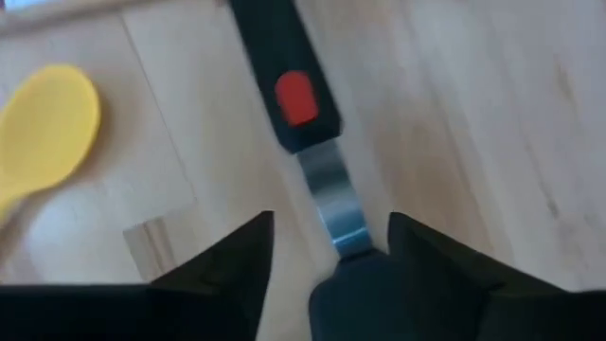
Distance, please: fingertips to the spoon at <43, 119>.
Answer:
about 14.3 centimetres
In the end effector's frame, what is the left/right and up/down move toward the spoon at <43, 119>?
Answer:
left: 13.2 centimetres, up: 2.9 centimetres
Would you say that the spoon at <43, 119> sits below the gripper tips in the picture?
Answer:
no
